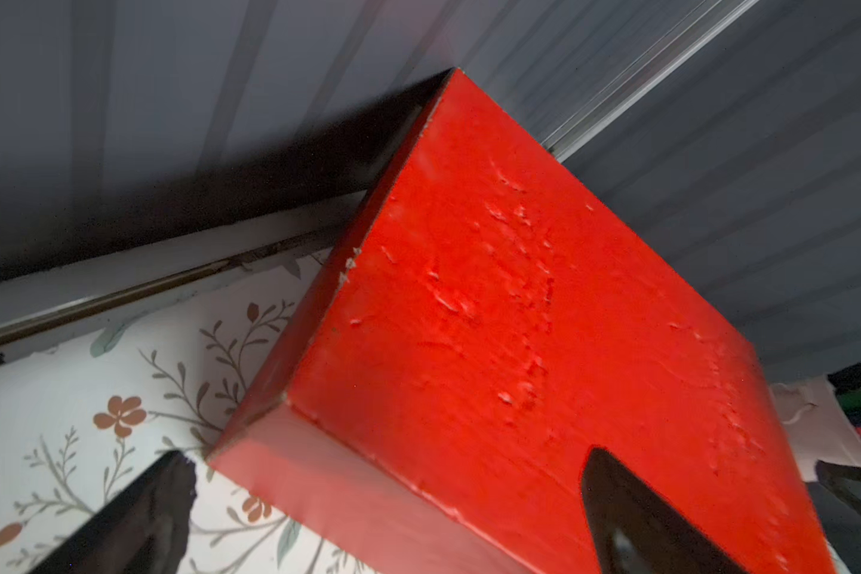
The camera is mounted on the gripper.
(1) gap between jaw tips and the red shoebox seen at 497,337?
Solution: 93 mm
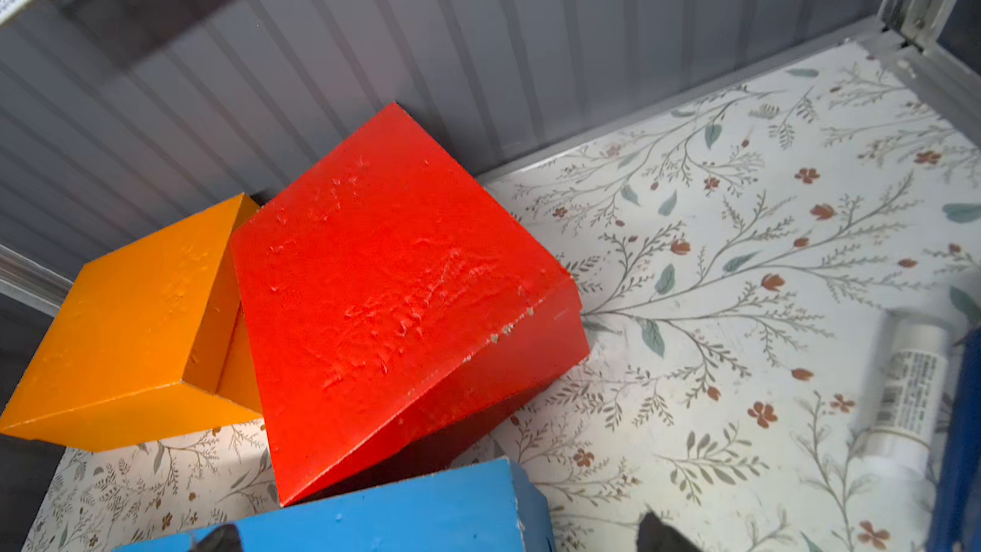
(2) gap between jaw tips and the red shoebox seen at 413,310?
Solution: 228 mm
